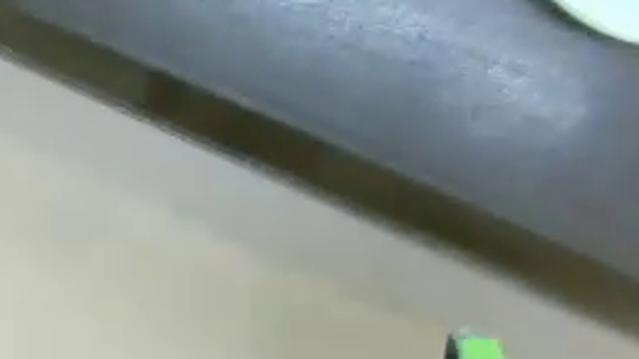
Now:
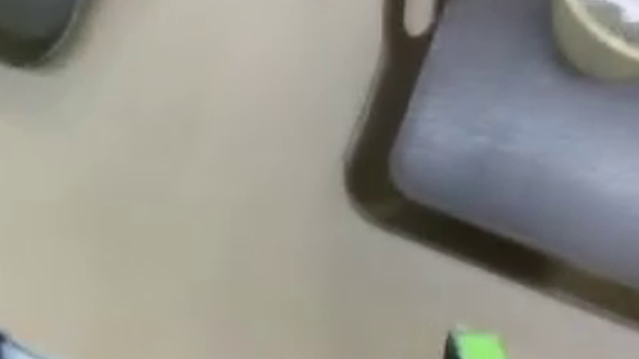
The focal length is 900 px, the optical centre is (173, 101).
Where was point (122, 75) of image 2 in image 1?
out of view
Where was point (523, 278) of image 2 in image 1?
[138, 110]
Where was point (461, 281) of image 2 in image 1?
[82, 116]
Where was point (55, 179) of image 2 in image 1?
out of view
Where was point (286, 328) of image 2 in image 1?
out of view
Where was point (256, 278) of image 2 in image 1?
out of view
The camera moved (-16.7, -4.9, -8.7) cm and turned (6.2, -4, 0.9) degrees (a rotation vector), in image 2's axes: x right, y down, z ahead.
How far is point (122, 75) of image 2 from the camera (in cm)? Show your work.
Match in image 1: out of view, so can't triangulate
Estimated depth ≈ 53.5 cm
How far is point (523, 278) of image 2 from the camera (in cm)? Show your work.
Match in image 1: (138, 110)
Lens distortion: too large to triangulate
Estimated depth ≈ 42.8 cm
